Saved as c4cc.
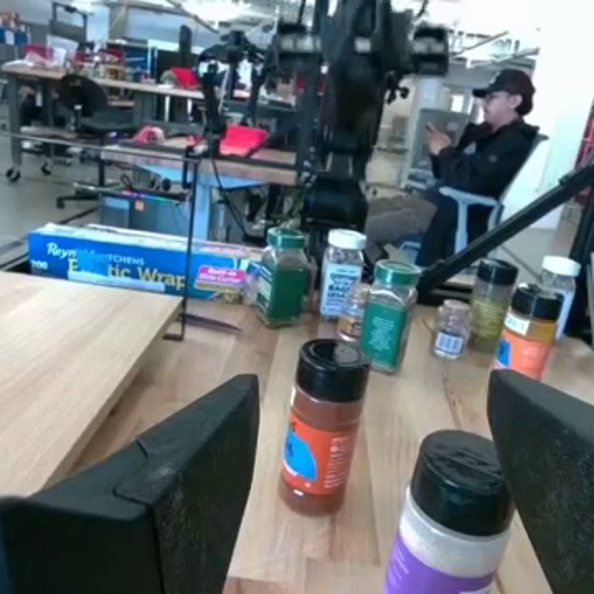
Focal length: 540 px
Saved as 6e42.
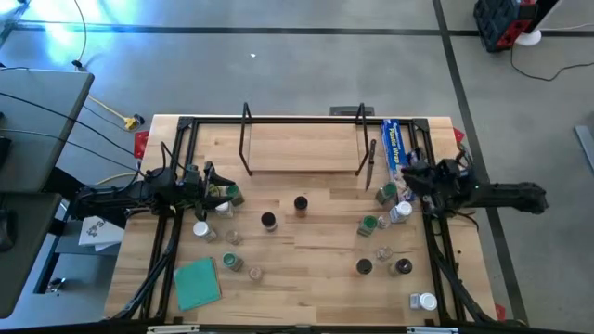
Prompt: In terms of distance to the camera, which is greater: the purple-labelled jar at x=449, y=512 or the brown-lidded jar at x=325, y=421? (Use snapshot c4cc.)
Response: The brown-lidded jar

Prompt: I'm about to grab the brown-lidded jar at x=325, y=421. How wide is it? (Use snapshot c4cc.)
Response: 1.6 in

